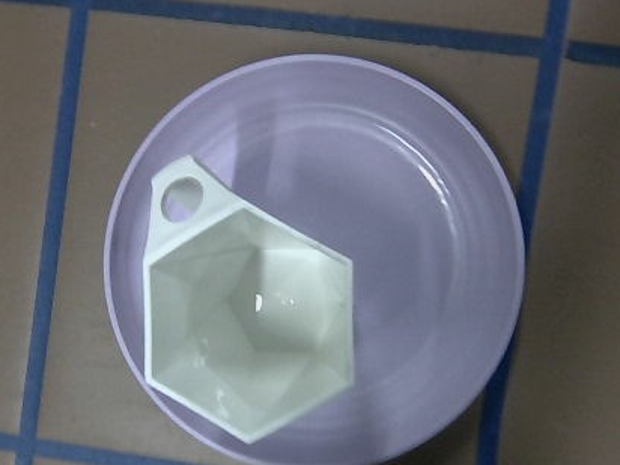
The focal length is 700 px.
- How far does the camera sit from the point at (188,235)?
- I'd say 10.9 inches.
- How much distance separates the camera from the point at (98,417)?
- Somewhere near 14.2 inches.
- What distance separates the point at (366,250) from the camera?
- I'd say 13.5 inches.
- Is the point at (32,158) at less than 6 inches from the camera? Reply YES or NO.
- NO
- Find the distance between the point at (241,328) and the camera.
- Approximately 13.5 inches.
